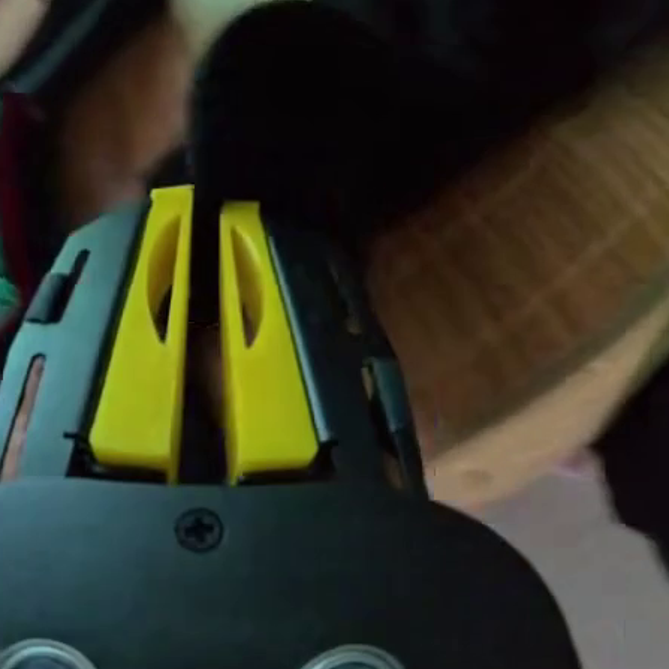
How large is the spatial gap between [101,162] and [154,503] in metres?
0.554

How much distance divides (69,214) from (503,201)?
529 millimetres

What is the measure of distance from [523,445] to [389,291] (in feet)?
0.426

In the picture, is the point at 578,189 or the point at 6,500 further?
the point at 578,189

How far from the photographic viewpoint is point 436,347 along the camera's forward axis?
25.9 cm

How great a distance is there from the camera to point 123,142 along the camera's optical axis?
17.47 inches

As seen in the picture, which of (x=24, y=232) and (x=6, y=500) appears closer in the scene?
(x=6, y=500)

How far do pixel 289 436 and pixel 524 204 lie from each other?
0.226 m

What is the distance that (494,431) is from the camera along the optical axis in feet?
0.821

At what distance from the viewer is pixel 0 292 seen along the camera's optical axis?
1.162 feet

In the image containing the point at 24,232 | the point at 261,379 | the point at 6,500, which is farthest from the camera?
the point at 24,232

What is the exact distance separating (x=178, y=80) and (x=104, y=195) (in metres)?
0.176

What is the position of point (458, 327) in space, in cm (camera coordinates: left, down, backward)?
(-7.4, -0.2, -25.4)

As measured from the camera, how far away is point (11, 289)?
36.4 centimetres

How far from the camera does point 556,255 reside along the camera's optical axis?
0.232 metres

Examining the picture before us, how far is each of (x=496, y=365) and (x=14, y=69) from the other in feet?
2.329

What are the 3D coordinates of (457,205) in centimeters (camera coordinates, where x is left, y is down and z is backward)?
(-8.0, -7.6, -25.9)

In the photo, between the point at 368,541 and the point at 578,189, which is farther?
the point at 578,189

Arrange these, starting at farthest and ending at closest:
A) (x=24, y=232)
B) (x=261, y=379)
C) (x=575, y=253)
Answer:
(x=24, y=232)
(x=575, y=253)
(x=261, y=379)

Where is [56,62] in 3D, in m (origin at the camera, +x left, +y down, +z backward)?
(0.413, -0.402, -0.441)

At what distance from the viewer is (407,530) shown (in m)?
0.061

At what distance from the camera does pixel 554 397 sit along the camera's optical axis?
0.780 feet

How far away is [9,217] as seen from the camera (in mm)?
392
